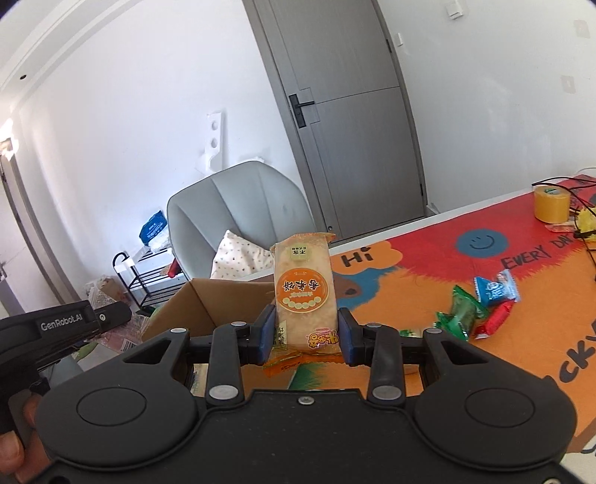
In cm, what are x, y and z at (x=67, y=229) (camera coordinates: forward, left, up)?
(184.6, 218.7, 14.7)

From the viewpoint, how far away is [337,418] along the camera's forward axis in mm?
49

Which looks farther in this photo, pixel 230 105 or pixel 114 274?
pixel 114 274

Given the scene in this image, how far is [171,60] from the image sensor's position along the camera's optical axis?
139.2 centimetres

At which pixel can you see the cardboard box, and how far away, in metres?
(209, 305), 0.352 metres

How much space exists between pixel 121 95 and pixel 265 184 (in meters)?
1.567

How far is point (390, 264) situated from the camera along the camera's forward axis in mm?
420

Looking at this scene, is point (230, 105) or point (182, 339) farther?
point (230, 105)

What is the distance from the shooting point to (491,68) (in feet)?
2.366

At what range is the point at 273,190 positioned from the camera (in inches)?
35.48

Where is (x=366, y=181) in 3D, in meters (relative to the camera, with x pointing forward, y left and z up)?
(1.857, -0.416, 0.445)

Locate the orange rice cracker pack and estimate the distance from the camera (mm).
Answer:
(304, 294), 132 mm

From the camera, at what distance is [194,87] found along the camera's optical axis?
4.912 ft

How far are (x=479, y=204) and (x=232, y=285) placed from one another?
1.647ft

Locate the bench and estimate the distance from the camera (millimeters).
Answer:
(428, 272), 374 millimeters

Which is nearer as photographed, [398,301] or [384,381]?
[384,381]

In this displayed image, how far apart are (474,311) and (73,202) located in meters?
2.674

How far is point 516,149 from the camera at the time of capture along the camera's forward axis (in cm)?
78.6

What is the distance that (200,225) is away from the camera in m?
0.818

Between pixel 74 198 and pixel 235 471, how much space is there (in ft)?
8.635
